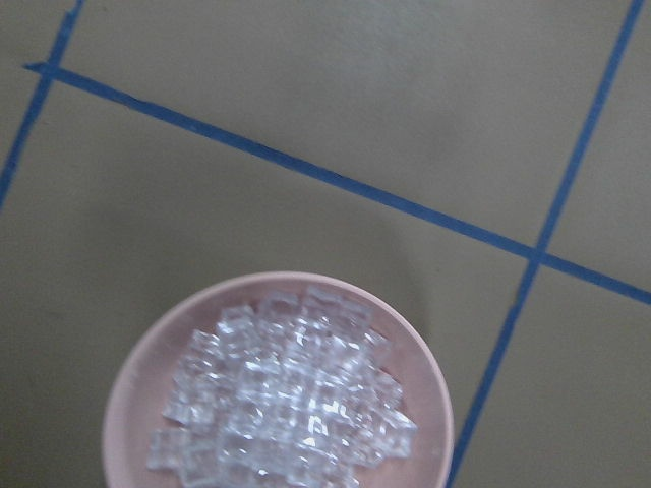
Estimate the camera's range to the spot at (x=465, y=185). about 37.4 cm
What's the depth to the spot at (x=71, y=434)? about 36.2 cm
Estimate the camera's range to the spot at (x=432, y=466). about 29.2 cm
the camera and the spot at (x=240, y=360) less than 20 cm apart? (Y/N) N
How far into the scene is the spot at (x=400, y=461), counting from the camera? about 32.2 cm
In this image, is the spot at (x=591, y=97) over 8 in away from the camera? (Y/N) Y
